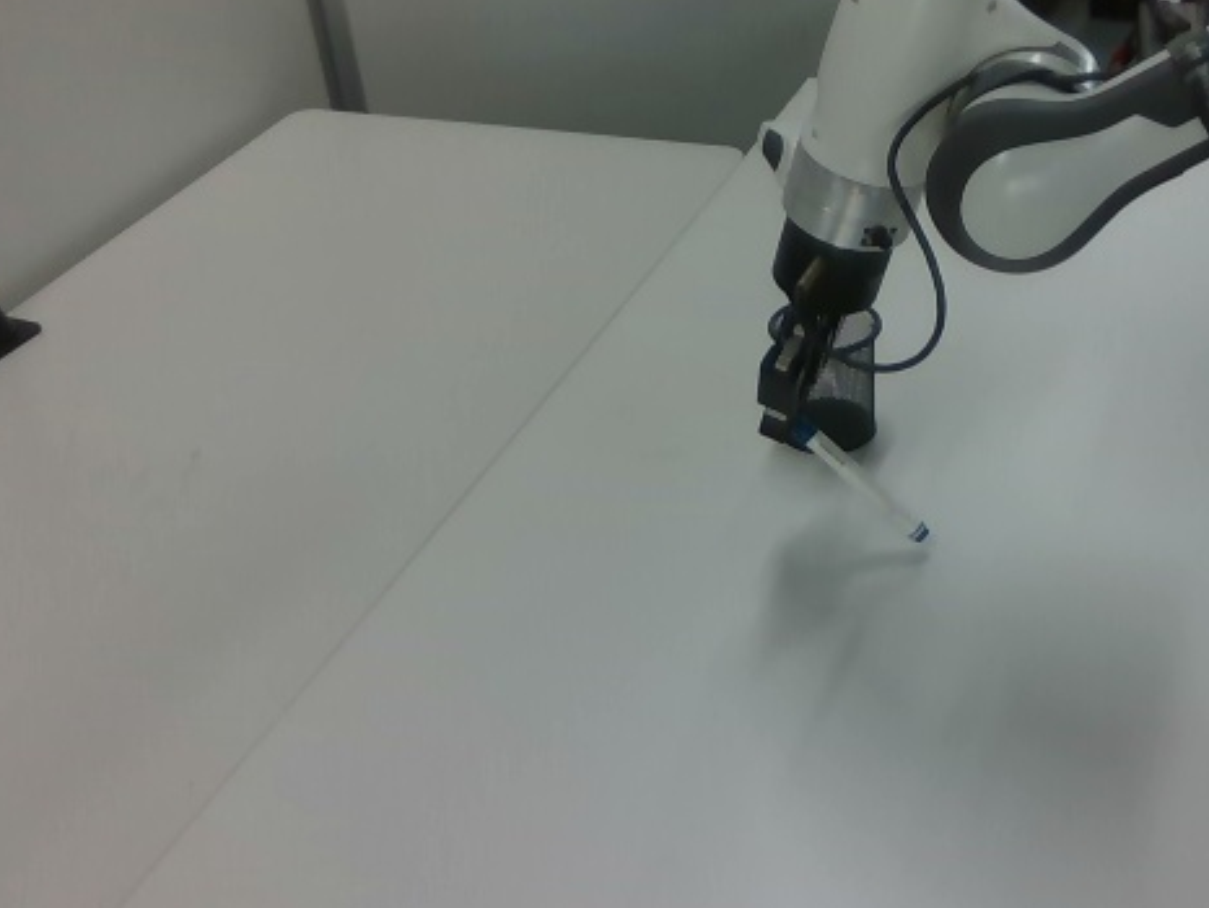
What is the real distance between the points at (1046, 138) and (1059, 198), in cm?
3.3
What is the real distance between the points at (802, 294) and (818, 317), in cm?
2.1
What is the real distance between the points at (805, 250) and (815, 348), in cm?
8.2
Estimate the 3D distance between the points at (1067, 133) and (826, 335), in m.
0.26
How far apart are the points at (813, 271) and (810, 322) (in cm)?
3.8
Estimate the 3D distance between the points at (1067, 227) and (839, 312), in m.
0.20
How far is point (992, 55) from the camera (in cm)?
93.3
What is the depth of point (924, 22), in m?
0.90
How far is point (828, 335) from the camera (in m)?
1.07
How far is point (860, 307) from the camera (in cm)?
104.5
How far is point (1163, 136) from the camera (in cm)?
84.4
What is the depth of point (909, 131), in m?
0.95
